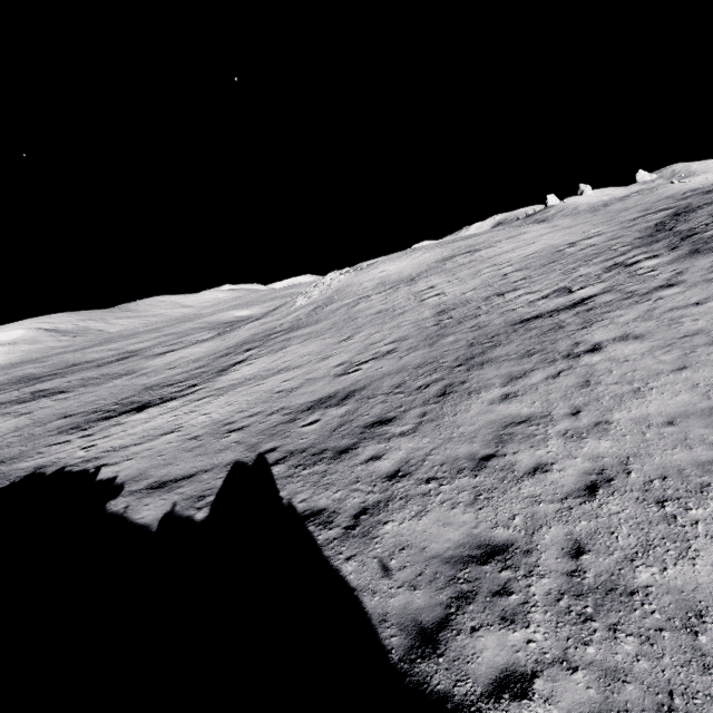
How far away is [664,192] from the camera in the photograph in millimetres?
38062

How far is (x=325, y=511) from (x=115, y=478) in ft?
32.2

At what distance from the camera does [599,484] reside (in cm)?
669

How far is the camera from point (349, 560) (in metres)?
6.77

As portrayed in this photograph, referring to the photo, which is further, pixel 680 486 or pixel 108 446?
pixel 108 446

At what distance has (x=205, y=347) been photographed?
40625 millimetres

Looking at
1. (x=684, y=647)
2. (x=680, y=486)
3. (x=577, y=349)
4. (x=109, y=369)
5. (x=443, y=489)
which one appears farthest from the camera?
(x=109, y=369)

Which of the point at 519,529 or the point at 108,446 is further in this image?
the point at 108,446

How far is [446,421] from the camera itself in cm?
1042

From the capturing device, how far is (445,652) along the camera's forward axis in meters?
4.80

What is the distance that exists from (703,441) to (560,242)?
81.5 ft

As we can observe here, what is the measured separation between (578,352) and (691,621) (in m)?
8.42

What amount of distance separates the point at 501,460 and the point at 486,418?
75.9 inches

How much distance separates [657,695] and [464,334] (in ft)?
44.9

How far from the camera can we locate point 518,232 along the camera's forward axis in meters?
42.7

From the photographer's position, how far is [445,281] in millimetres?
28797

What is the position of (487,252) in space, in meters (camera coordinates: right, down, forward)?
(12.73, -10.13, 34.66)

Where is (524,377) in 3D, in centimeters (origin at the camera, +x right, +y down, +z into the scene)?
(528, 65, 1123)

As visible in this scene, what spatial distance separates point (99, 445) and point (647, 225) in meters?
34.5

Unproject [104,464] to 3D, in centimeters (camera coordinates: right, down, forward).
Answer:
(-1071, 456, 1512)

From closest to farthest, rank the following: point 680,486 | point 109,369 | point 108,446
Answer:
point 680,486 < point 108,446 < point 109,369

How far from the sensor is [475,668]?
4523 mm

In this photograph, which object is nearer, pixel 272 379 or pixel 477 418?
pixel 477 418
